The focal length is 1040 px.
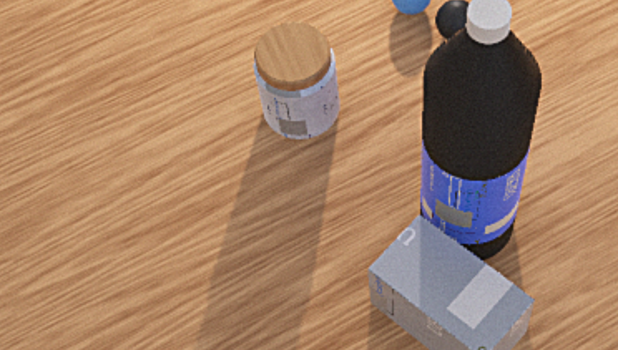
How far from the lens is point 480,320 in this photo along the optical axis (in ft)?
2.772

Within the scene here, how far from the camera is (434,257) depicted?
87.6cm

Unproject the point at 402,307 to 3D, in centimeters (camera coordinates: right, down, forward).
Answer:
(8.0, 11.3, 88.4)

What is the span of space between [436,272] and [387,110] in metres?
0.229

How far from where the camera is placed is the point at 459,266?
0.871 meters

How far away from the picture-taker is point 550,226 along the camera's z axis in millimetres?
965

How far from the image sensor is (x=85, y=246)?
3.270 ft

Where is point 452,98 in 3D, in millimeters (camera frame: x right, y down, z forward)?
(104, -55, 750)

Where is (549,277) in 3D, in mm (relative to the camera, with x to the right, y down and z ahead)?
(219, 94, 939)

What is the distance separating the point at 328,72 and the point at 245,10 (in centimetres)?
18.7

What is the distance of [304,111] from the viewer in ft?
3.240

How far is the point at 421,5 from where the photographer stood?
1073 mm

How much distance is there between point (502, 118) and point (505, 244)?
238mm

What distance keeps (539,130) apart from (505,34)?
0.324 m

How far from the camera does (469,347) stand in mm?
835

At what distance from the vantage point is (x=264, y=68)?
0.960 metres
